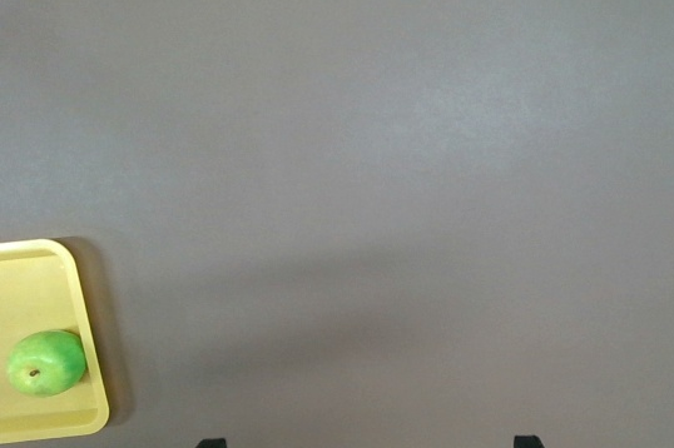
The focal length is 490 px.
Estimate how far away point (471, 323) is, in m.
0.64
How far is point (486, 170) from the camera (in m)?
0.60
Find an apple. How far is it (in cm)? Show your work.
Pixel: (46, 361)
Endpoints: (38, 333), (53, 394)
Size in pixels = sqrt((53 - 38)^2 + (394 - 333)^2) = 63 px
Real size: about 7.8 cm
Depth = focal length * real size / size in pixels = 490 * 7.8 / 63 = 60.7 cm
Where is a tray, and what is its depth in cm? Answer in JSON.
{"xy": [50, 299], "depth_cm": 62.5}
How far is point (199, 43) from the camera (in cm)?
57.4
